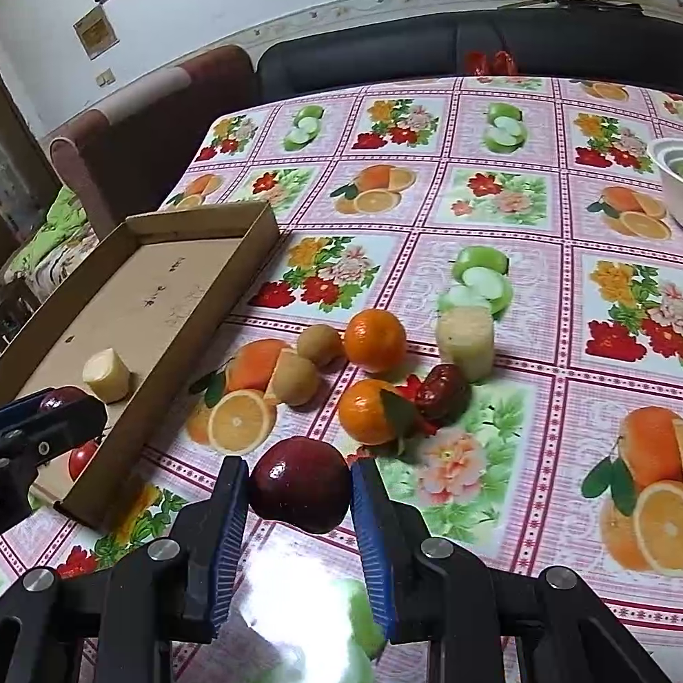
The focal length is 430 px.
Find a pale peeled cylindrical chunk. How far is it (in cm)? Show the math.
Pixel: (466, 329)
Edge pixels: (464, 306), (466, 378)
Apparent size = √((466 - 464)² + (378 - 306)²) = 72 px
Actual size ≈ 3.8 cm
Distance = focal length · actual size / apparent size = 430 · 3.8 / 72 = 22.7 cm
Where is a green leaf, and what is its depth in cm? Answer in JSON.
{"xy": [596, 481], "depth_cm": 15.7}
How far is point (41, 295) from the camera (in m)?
2.004
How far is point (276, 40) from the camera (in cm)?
148.3
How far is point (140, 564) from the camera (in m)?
0.072
